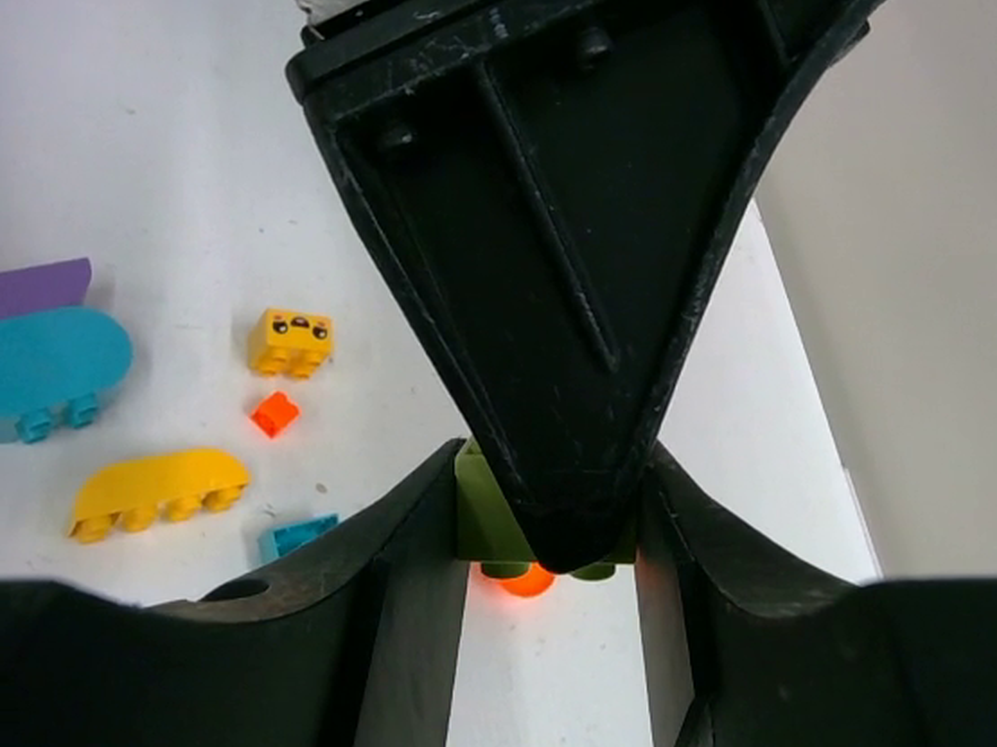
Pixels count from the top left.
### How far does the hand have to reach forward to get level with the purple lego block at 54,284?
12.5 centimeters

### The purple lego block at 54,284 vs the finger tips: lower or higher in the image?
Higher

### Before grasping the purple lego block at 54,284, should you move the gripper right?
No

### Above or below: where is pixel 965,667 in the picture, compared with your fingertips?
Below

